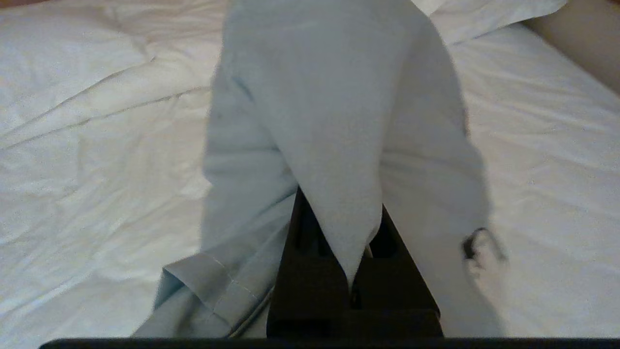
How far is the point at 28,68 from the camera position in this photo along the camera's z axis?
0.781 metres

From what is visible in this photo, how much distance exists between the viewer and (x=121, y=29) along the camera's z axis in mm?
963

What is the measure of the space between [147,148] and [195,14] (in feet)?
1.826

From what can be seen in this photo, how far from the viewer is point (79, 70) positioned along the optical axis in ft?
2.662

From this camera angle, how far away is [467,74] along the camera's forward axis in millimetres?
813

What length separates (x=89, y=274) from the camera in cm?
58.1

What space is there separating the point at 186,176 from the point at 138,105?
0.308 metres

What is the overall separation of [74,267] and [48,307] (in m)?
0.073

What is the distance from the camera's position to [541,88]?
0.745 m

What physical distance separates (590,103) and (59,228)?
3.906ft

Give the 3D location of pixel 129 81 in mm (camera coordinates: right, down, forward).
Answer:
(-497, -257, 842)

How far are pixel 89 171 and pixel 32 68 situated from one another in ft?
0.993

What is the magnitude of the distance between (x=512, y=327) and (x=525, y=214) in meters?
0.201

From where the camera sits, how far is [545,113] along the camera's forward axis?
0.692 metres

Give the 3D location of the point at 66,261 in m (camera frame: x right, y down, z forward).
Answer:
(-0.479, 0.164, 0.605)

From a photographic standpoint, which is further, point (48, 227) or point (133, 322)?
point (48, 227)

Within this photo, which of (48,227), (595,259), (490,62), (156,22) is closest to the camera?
(595,259)

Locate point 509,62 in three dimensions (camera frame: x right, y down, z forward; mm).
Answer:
(514, -298, 820)

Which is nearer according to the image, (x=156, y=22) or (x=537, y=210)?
(x=537, y=210)

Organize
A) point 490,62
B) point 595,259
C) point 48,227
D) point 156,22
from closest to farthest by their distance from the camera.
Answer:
point 595,259 → point 48,227 → point 490,62 → point 156,22

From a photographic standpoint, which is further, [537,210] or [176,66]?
[176,66]

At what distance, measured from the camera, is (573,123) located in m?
0.664

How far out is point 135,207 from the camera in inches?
26.64
